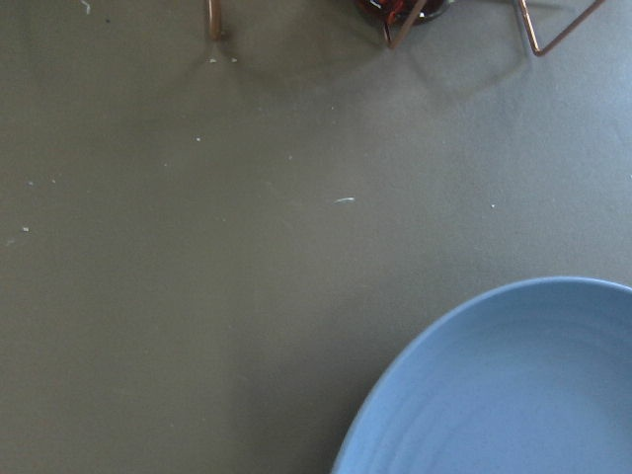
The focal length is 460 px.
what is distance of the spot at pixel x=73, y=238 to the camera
183 mm
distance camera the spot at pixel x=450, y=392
194 mm
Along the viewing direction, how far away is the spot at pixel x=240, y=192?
203 mm
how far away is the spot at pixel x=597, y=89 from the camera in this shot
266 mm
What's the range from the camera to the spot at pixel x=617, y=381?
210 mm
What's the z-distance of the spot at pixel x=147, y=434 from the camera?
172 mm
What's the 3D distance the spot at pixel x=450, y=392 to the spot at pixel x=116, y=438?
133 mm
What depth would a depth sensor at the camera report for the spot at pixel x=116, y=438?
169 mm
